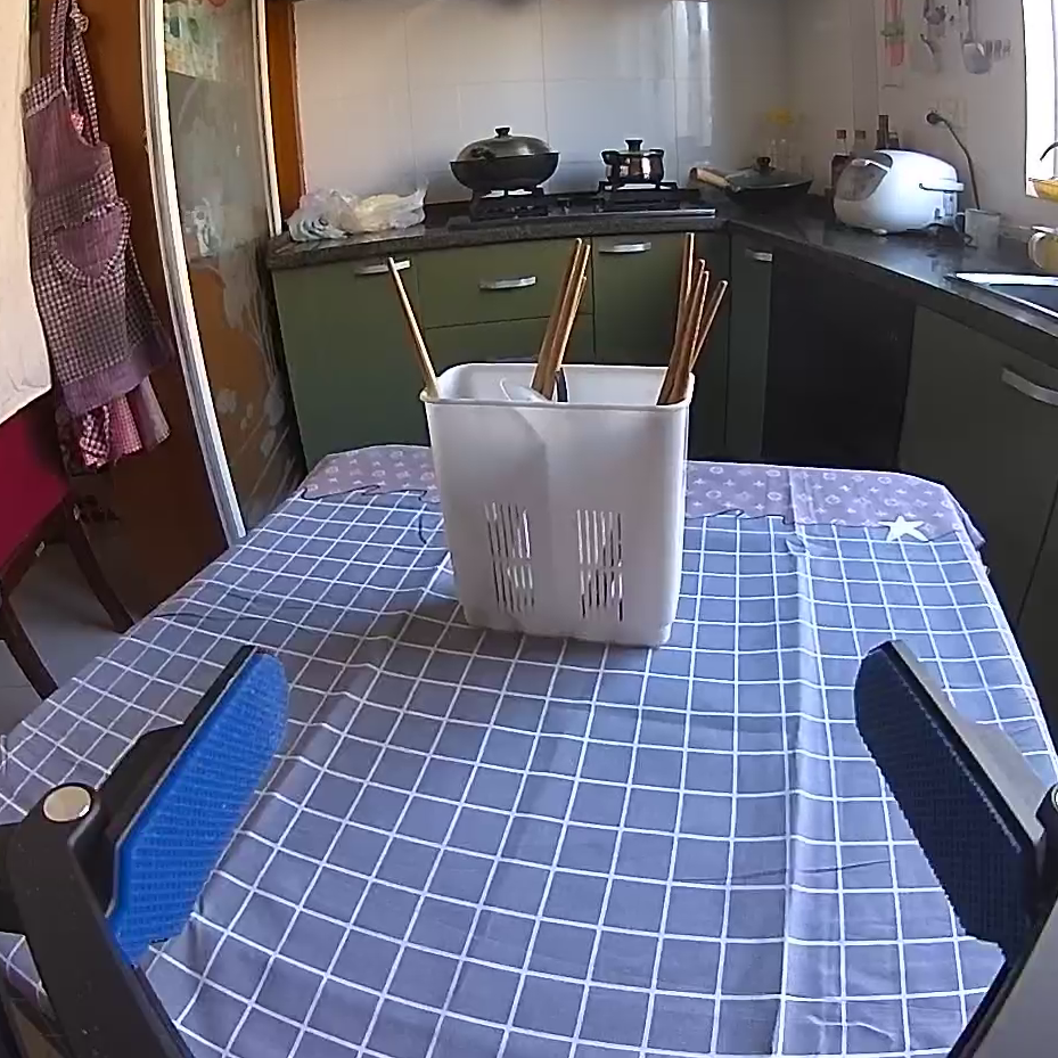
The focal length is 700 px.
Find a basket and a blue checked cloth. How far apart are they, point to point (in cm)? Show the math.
Basket: at (558, 495), depth: about 38.1 cm
Blue checked cloth: at (540, 911), depth: about 25.9 cm
Gap in the image plane: about 17.6 cm
Depth gap = 38.1 - 25.9 = 12.2 cm
Distance = sqrt(gap in the image plane^2 + depth gap^2) = sqrt(17.6^2 + 12.2^2) = 21.4 cm
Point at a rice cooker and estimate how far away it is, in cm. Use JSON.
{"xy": [894, 187], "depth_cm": 146.8}
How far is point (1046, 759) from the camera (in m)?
0.290
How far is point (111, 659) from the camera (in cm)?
41.1
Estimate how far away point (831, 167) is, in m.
1.910
